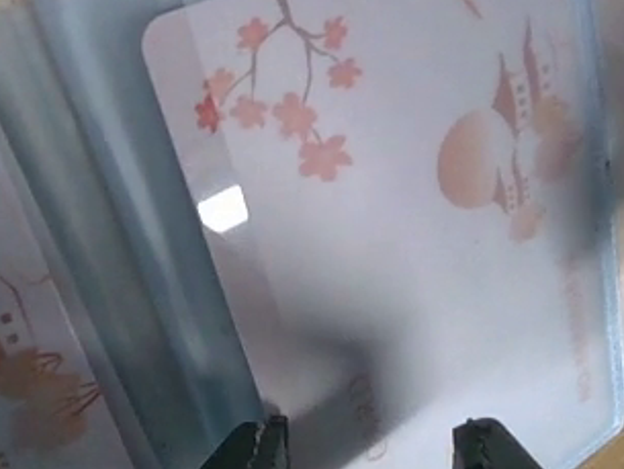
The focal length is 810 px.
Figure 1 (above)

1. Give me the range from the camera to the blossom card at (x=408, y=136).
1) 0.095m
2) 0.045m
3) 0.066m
1
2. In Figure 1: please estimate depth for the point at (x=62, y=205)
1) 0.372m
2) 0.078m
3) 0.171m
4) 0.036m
2
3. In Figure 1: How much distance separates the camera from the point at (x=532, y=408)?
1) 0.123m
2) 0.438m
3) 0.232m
1
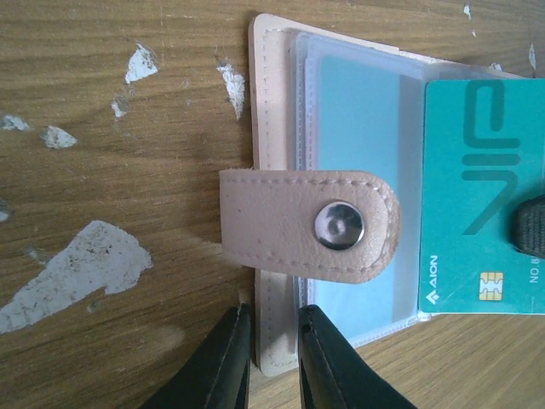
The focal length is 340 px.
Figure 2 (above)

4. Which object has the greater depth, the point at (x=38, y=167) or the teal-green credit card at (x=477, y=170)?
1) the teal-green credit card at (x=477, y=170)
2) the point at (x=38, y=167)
1
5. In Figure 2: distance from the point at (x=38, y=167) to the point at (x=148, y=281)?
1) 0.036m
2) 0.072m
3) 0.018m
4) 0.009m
1
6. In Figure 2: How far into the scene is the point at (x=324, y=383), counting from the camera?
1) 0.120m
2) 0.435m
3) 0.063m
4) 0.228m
3
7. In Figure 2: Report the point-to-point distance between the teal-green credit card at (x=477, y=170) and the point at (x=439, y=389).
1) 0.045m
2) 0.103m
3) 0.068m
2
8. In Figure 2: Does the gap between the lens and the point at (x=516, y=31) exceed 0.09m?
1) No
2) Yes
2
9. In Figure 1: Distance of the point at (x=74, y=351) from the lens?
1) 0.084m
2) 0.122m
1
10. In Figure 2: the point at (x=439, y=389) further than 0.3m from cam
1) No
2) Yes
1
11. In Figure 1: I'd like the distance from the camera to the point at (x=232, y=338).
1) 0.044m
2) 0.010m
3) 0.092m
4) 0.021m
3
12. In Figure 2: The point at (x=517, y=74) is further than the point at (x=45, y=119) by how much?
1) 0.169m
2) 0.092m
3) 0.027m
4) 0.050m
2
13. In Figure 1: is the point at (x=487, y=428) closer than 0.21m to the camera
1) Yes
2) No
1
